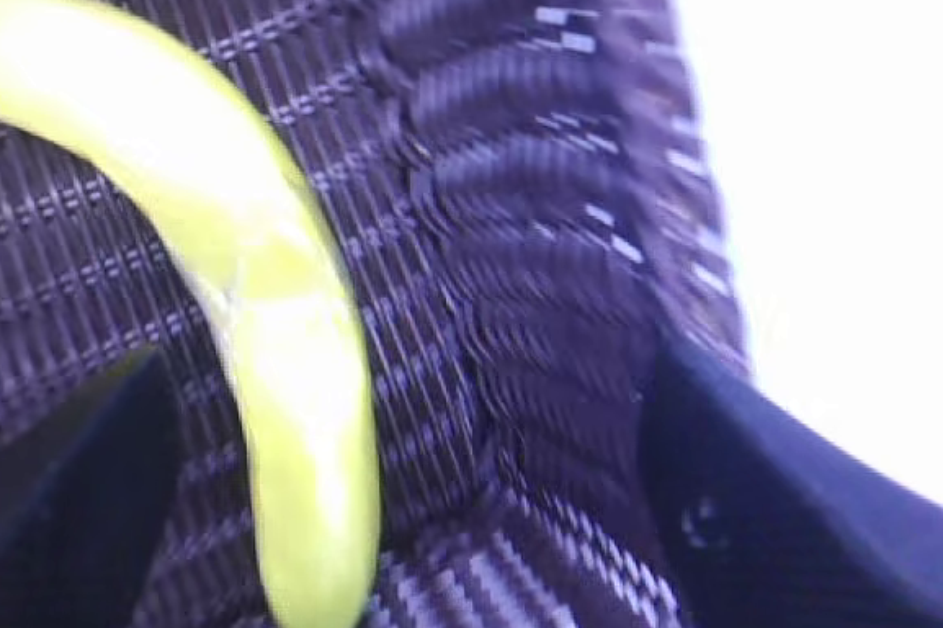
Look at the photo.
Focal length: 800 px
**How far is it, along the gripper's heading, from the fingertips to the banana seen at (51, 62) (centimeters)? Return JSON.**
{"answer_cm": 8.7}

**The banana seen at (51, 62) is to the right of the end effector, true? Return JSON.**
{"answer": false}

